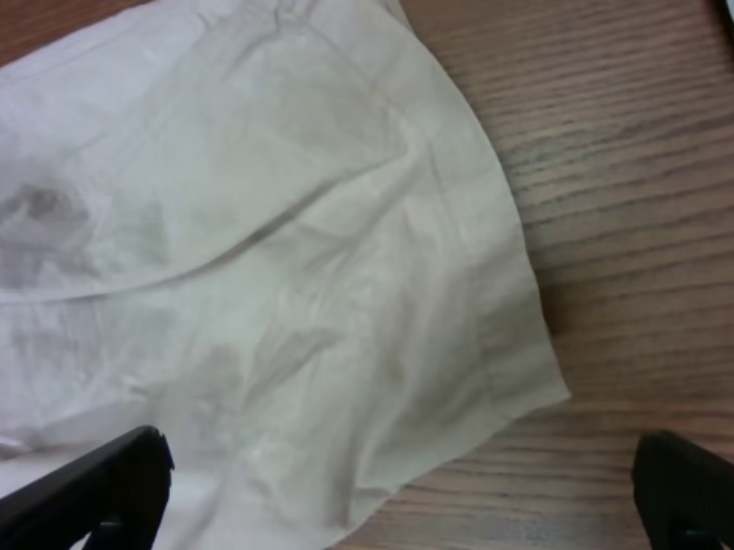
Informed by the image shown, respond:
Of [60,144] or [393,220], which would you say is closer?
[393,220]

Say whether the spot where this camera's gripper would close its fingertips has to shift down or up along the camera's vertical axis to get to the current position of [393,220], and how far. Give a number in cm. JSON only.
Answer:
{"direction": "up", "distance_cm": 6.1}

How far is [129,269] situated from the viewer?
0.957ft

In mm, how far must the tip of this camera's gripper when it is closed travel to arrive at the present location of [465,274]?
147

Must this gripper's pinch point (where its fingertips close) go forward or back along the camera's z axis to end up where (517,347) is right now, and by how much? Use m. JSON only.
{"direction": "forward", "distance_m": 0.131}

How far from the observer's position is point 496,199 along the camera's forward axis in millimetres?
226

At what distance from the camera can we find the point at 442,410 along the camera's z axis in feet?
0.781

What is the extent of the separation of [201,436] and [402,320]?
133mm

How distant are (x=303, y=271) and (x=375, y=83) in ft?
0.328

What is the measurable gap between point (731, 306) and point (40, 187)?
37.2 cm

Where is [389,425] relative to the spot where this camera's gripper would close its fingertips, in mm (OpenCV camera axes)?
(5, 40, 152)

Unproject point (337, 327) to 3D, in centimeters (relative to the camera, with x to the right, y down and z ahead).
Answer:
(-1.5, 2.7, 25.3)

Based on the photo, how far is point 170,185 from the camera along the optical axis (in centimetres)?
28.1

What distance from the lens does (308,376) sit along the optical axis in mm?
260

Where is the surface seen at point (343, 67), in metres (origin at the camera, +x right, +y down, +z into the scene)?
(-0.011, -0.103, 0.246)

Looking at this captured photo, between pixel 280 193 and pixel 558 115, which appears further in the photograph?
pixel 280 193

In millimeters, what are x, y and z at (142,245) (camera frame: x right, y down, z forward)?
(-126, -17, 289)

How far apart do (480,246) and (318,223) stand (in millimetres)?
82

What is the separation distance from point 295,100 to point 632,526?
25.8cm

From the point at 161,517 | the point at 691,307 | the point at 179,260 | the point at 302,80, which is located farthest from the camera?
the point at 179,260

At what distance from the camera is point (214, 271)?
0.901 feet

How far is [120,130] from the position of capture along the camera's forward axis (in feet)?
0.953

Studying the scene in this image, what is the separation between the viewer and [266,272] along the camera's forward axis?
265 millimetres

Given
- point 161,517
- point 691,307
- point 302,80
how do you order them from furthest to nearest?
1. point 302,80
2. point 691,307
3. point 161,517

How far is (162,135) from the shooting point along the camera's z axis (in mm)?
281

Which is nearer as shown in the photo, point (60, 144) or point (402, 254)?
point (402, 254)

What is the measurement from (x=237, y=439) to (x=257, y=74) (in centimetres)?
19.4
